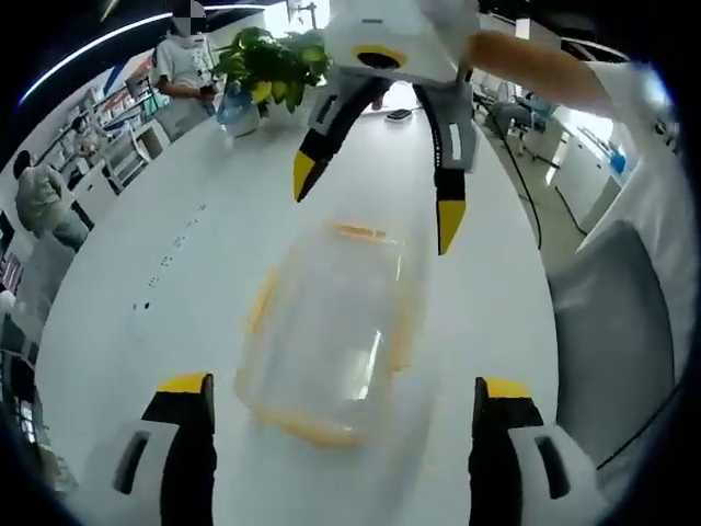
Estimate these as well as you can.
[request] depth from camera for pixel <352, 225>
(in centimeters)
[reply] 32.6 cm
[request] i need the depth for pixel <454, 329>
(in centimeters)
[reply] 23.5 cm
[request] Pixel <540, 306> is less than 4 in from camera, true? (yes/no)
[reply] no
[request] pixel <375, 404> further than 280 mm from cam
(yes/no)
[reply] no
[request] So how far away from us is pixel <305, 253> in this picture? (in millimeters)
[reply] 301 mm
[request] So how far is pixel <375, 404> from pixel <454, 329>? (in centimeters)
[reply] 11.9 cm
